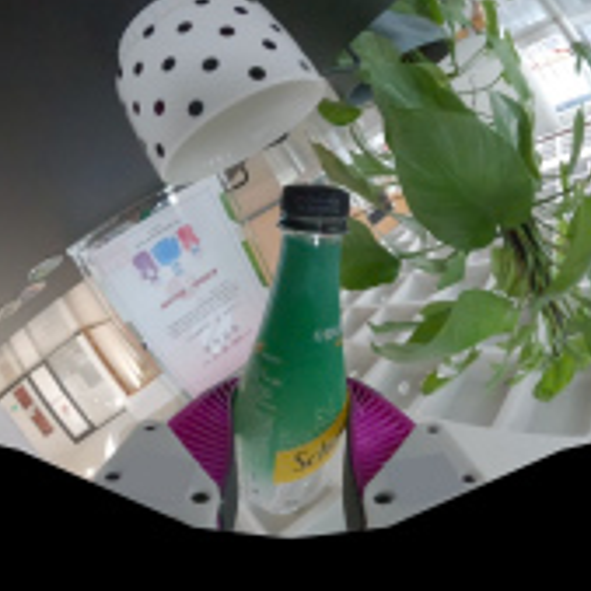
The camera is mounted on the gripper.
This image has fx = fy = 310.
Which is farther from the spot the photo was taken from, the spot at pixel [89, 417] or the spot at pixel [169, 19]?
spot at pixel [89, 417]
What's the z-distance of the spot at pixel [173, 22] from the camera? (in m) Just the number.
0.073
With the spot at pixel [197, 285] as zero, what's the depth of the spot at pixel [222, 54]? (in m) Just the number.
-0.349
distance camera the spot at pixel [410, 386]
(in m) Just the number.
3.775
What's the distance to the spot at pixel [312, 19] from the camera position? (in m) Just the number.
0.154
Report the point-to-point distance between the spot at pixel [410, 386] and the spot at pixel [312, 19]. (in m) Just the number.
4.185
